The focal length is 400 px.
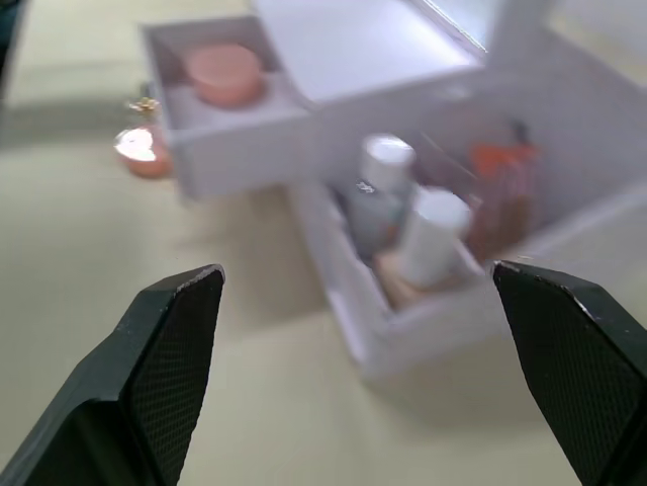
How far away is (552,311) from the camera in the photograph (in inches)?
3.04

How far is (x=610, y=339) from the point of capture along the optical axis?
6.3 centimetres

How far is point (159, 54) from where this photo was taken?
291 millimetres

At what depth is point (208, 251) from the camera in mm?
296

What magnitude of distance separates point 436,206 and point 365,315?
0.078 meters

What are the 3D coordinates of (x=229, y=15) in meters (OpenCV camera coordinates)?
(-0.072, -0.168, 0.297)

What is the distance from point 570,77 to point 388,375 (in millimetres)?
227

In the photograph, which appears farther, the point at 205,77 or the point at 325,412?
the point at 205,77

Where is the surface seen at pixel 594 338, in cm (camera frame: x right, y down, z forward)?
(4.5, 1.6, 6.5)

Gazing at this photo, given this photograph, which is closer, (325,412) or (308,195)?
(325,412)

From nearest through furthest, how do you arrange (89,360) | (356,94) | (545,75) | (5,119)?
(89,360)
(356,94)
(545,75)
(5,119)

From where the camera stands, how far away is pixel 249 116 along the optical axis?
283 millimetres

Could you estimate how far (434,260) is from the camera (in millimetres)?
181

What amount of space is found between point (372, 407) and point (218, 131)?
17.8cm

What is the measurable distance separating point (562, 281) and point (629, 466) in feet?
0.104

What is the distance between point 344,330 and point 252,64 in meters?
0.204

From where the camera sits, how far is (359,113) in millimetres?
230

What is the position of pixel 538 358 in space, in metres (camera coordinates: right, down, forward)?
(0.044, 0.025, 0.082)

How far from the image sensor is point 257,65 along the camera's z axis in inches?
11.66

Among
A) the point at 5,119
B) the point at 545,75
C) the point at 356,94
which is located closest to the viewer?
the point at 356,94

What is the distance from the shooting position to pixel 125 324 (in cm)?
6.6

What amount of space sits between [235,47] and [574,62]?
0.239 m

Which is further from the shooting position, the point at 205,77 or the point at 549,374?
the point at 205,77
